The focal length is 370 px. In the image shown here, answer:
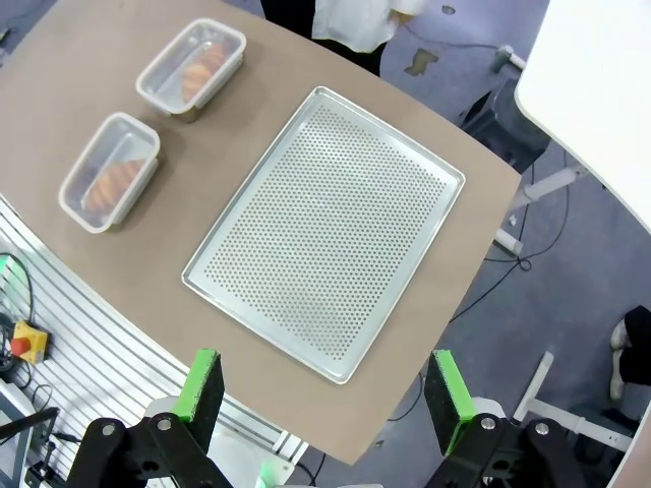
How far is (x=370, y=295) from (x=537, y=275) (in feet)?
4.304

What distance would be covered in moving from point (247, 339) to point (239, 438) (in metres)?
0.260

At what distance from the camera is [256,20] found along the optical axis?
0.628m

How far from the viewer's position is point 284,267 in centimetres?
57.4

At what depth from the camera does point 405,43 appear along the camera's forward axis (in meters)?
1.643

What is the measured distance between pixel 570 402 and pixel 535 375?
1.044ft

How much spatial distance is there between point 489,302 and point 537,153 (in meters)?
0.672

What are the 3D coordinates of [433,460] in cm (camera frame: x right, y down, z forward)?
(47.6, 92.3, 140.7)

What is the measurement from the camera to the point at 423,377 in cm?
144.9

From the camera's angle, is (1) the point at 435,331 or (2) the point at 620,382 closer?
(1) the point at 435,331

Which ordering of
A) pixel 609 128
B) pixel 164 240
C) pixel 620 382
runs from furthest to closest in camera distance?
pixel 620 382, pixel 609 128, pixel 164 240

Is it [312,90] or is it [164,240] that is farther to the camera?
[312,90]

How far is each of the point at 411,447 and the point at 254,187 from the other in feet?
4.408

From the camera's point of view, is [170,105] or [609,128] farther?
[609,128]

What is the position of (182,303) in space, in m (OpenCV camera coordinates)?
(-0.230, 0.083, 0.558)

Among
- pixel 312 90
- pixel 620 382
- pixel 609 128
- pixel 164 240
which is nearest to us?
pixel 164 240

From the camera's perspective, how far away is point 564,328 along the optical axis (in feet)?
4.935

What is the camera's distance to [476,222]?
60.5 centimetres

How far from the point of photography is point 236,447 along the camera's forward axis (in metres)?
0.626

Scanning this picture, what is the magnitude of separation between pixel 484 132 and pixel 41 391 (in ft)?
5.191

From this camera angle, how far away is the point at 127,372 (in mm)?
669

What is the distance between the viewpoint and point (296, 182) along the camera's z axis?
0.591 m

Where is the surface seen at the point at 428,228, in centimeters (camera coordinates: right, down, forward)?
(17.0, -3.8, 59.5)
